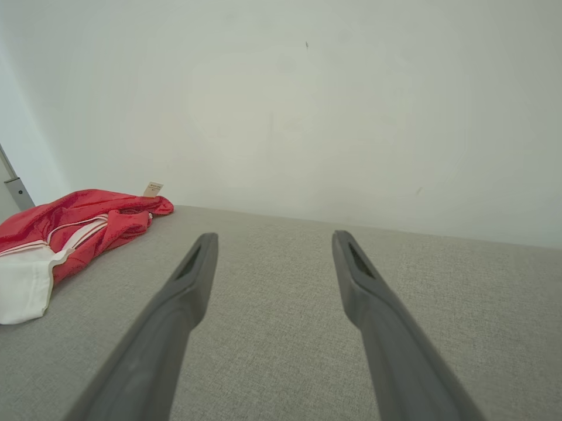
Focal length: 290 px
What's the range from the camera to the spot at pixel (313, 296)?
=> 26.4 centimeters
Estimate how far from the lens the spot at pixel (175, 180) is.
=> 73.7 centimeters
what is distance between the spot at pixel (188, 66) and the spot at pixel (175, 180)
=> 26.6 centimeters
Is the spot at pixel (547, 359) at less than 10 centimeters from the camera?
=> nope
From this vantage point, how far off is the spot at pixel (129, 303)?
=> 29.2 centimeters
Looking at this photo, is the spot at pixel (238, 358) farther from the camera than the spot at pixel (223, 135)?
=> nope
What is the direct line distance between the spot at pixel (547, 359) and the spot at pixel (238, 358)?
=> 21.7 centimeters
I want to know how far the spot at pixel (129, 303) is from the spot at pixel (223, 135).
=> 41.5 centimeters
